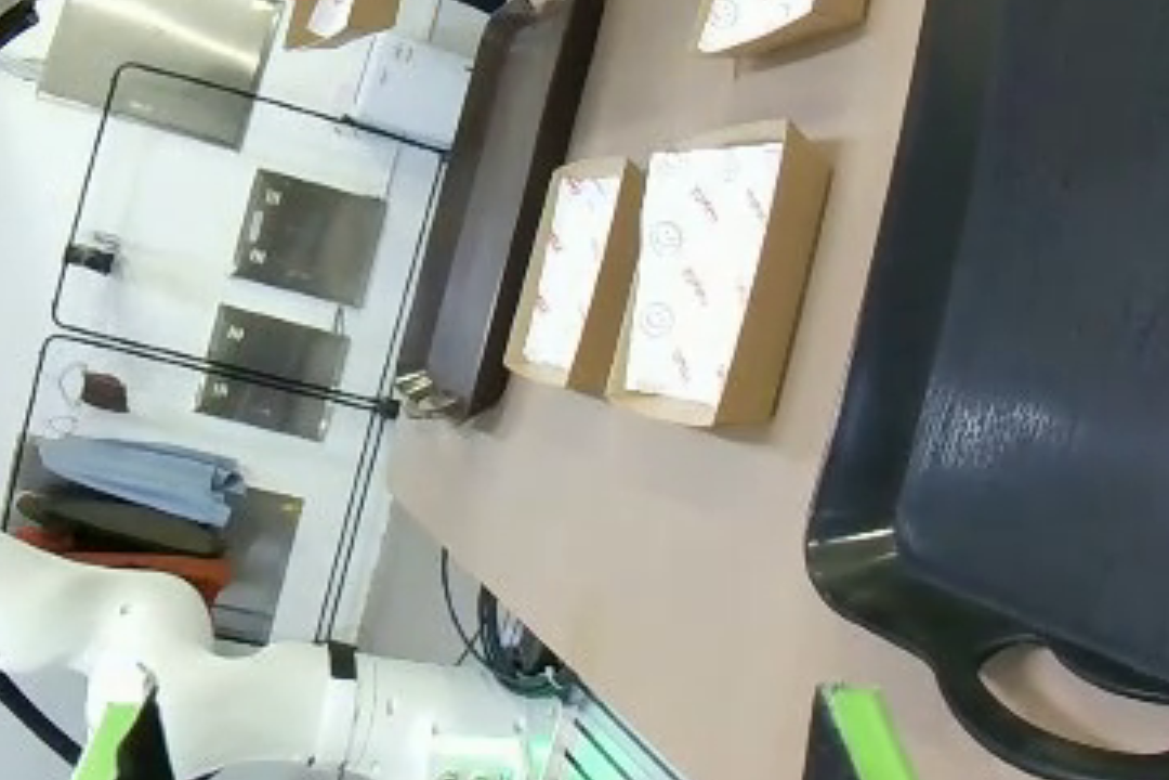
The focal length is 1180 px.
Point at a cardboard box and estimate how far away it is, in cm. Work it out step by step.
Location: (576, 290)
Endpoints: (551, 385), (607, 161)
Apparent size = sqrt((607 - 551)^2 + (385 - 161)^2) = 231 px
Actual size: about 14.5 cm
Distance from the camera = focal length * actual size / apparent size = 1180 * 14.5 / 231 = 74.1 cm
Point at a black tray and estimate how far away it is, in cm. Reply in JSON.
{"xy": [1167, 427], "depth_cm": 29.4}
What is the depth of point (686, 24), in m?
0.705
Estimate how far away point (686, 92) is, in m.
0.687
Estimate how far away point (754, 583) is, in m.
0.491
